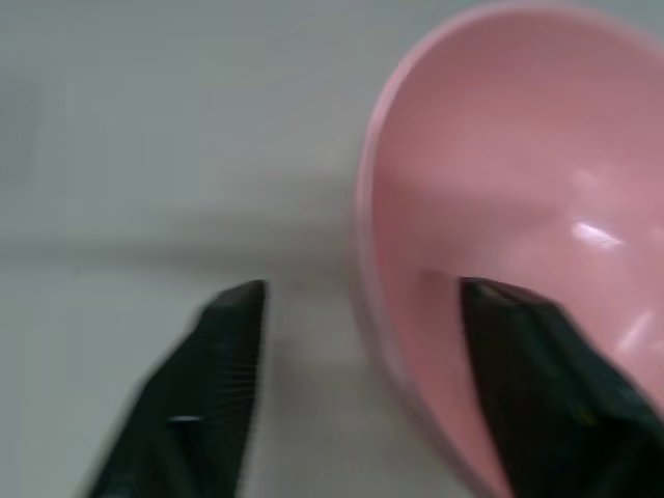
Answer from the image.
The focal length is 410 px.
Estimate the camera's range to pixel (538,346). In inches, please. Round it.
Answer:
Estimated at 3 in.
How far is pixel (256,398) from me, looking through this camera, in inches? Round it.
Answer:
Its depth is about 3 in.
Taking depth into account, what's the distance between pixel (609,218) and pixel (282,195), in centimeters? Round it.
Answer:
I'd say 11 cm.
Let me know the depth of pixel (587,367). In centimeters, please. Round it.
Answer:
The camera is 6 cm from pixel (587,367).
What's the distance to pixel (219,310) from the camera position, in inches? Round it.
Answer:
3 in or so.
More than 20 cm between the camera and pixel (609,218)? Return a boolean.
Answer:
False
